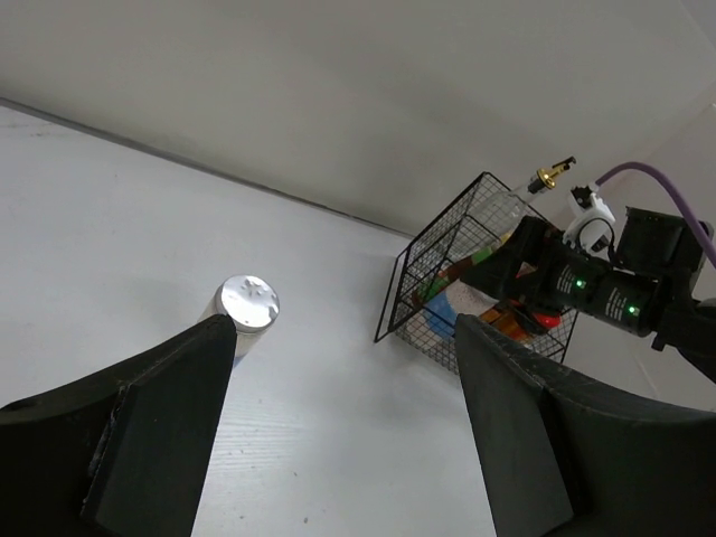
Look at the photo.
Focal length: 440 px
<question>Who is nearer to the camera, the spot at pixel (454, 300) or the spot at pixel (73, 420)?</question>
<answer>The spot at pixel (73, 420).</answer>
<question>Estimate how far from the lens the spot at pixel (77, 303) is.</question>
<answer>Around 443 mm.</answer>
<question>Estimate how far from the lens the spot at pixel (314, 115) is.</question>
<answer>Around 659 mm.</answer>
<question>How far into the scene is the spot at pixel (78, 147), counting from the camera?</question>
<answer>Around 553 mm.</answer>
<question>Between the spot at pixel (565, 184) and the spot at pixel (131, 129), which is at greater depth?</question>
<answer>The spot at pixel (565, 184).</answer>
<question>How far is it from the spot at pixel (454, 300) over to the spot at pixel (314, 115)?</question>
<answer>Around 344 mm.</answer>
